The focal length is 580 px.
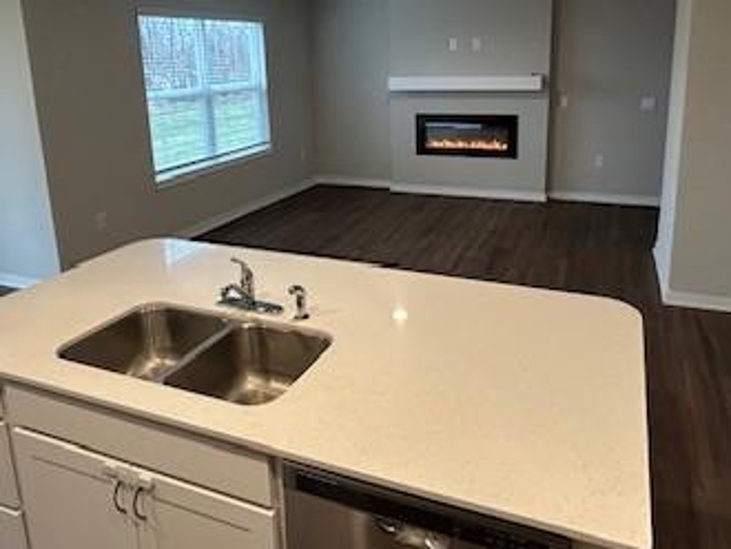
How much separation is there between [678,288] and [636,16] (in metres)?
3.05

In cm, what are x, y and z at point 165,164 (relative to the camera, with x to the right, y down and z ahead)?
(-175, -99, 504)

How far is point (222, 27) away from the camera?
5377mm

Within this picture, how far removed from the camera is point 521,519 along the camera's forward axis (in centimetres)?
109

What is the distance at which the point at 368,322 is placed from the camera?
179cm

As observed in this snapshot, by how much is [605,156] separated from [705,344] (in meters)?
3.08

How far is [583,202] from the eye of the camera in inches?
235

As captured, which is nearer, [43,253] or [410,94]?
[43,253]

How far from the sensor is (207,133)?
5.46 m

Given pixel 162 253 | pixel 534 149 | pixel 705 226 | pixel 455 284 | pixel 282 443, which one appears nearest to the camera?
pixel 282 443

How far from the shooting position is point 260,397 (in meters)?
1.89

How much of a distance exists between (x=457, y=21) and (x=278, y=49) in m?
1.97

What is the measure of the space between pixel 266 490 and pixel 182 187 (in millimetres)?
4194

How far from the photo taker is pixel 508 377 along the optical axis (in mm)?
1491

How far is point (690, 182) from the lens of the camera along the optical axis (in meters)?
3.41

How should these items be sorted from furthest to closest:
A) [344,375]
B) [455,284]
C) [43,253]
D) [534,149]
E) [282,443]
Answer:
1. [534,149]
2. [43,253]
3. [455,284]
4. [344,375]
5. [282,443]

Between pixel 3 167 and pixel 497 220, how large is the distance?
4.07 m

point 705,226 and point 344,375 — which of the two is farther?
point 705,226

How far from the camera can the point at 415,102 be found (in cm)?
624

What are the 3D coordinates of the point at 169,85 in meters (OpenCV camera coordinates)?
(-1.71, -1.68, 4.92)

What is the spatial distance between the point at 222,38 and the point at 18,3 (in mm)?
2137

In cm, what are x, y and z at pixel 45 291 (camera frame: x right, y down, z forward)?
(-110, 4, 207)
